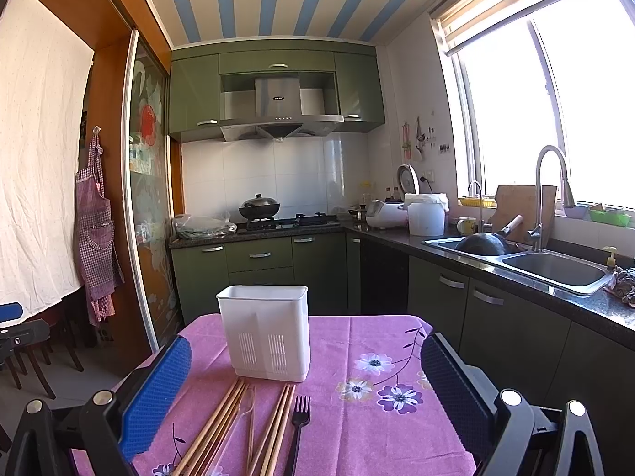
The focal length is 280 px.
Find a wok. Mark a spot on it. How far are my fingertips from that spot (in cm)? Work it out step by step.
Where the fingertips would meet: pixel (304, 338), depth ≈ 12.9 cm
Wok: pixel (259, 208), depth ≈ 205.9 cm
Forward = object depth - fingertip depth = 205.9 - 12.9 = 193.0 cm
Right of the fingertips ≈ -31.6 cm
Down from the fingertips ≈ -42.2 cm
Distance = sqrt(forward^2 + right^2 + down^2) = sqrt(193.0^2 + (-31.6)^2 + (-42.2)^2) = 200.1 cm
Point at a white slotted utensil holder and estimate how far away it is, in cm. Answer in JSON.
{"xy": [266, 332], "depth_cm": 43.4}
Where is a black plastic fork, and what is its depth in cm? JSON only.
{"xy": [296, 439], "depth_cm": 31.8}
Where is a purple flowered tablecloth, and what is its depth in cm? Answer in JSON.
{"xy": [369, 462], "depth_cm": 27.0}
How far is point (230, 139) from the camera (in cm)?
221.8
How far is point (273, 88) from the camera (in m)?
1.958
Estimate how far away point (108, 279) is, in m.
1.245
